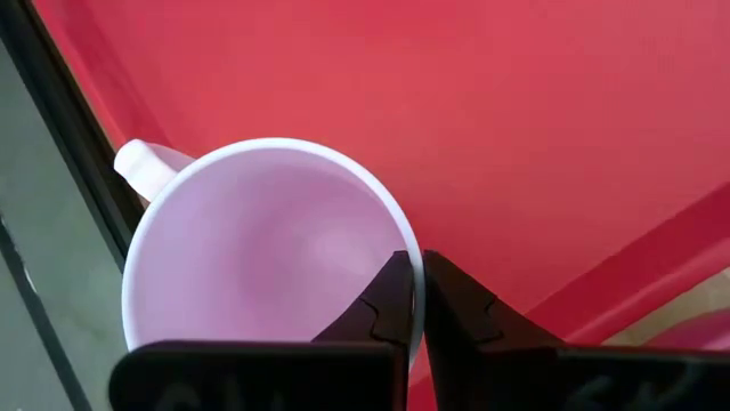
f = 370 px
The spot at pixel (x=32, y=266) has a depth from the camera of 10.3 inches.
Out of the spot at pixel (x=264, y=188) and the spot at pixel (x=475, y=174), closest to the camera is the spot at pixel (x=264, y=188).
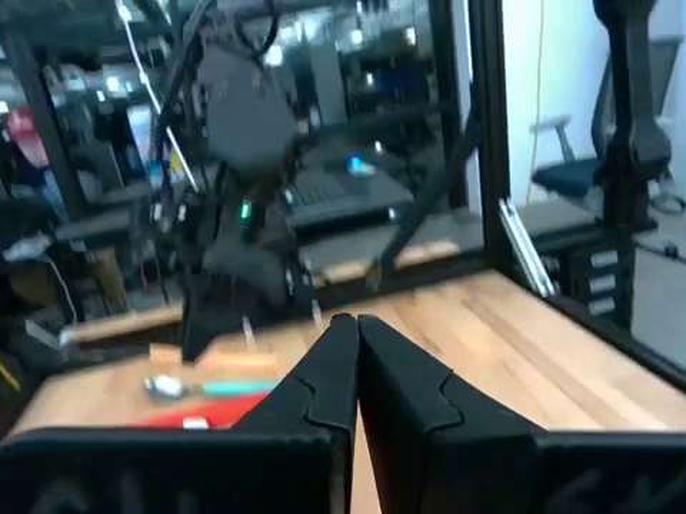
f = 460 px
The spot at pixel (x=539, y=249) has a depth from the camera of 30.4 inches.
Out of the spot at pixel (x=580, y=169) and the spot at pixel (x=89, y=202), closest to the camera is the spot at pixel (x=89, y=202).
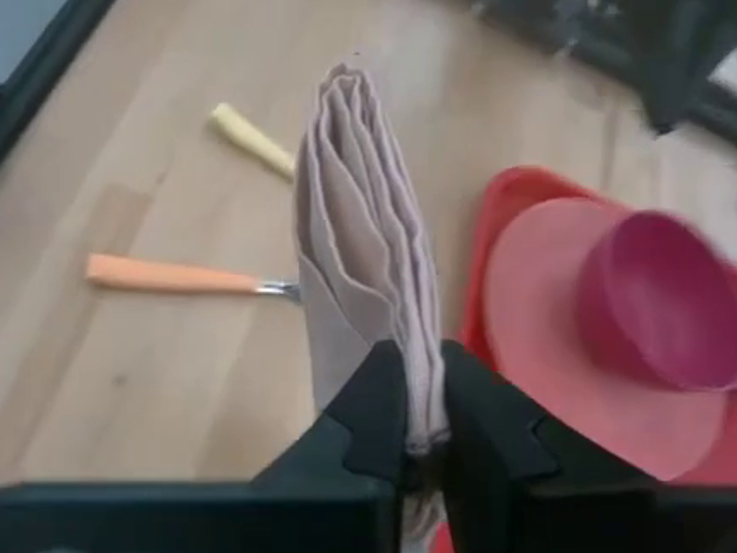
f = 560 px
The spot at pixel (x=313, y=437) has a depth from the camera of 2.7 inches.
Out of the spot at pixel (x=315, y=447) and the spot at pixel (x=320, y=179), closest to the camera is the spot at pixel (x=315, y=447).
